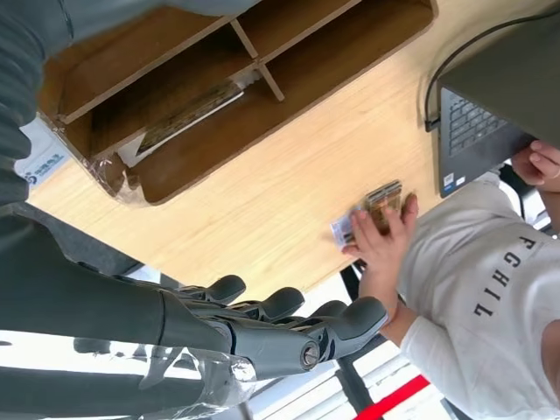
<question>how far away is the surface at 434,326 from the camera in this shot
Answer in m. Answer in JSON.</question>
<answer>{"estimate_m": 0.772}</answer>
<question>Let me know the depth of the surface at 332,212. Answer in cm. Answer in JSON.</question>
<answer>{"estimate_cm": 54.1}</answer>
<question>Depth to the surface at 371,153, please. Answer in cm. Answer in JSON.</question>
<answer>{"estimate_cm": 49.1}</answer>
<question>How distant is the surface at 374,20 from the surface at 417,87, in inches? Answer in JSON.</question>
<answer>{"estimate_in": 9.4}</answer>
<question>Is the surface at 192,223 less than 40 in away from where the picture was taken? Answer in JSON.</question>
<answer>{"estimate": true}</answer>
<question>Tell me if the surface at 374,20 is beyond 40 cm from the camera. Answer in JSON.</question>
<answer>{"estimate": false}</answer>
